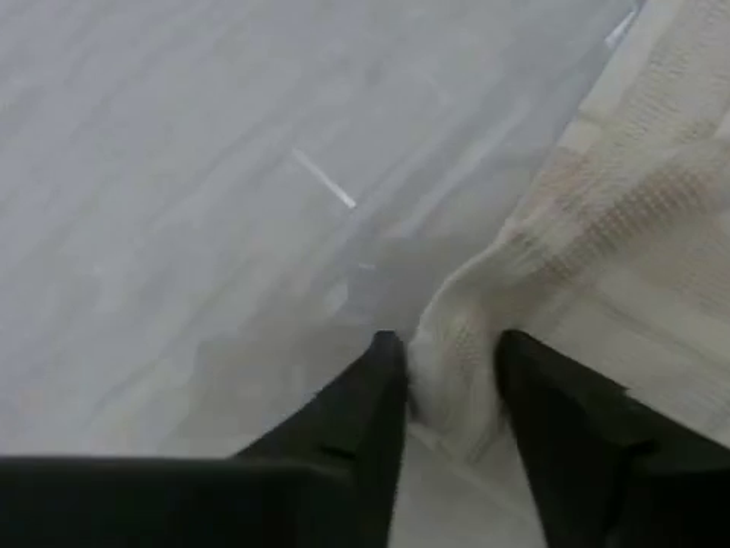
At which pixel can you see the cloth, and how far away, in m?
[452, 387], 0.099 m

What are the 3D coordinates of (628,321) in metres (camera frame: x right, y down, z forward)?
(0.057, 0.010, 0.101)

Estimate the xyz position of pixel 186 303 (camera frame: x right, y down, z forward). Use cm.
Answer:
(-3.8, 0.6, 11.0)

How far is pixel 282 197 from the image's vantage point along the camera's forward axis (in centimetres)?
10.8

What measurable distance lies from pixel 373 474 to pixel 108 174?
86mm

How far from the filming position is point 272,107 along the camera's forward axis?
0.108 m

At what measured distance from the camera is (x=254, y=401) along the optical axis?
0.109m

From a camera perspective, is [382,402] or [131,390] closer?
[382,402]

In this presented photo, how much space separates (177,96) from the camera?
0.109 m

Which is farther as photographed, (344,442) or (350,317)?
(350,317)

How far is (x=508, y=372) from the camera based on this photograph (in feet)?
0.322

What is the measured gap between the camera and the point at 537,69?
0.103 meters

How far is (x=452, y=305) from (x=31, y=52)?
0.104 meters

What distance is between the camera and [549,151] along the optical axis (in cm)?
10.2

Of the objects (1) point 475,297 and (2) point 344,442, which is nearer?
(2) point 344,442

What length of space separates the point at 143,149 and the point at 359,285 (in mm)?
55

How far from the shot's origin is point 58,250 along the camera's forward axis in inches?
4.40

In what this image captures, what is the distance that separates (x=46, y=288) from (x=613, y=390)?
11.5cm
